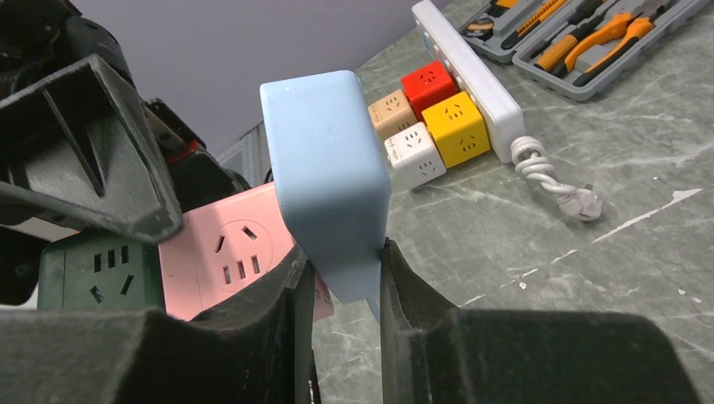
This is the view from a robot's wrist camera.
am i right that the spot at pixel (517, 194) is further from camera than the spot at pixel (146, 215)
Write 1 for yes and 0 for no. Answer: 1
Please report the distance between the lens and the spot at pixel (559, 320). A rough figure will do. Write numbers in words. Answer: Thirty-three millimetres.
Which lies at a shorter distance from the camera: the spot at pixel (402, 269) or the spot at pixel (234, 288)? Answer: The spot at pixel (402, 269).
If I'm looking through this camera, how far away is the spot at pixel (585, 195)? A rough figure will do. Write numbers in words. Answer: Three hundred fifty-one millimetres.
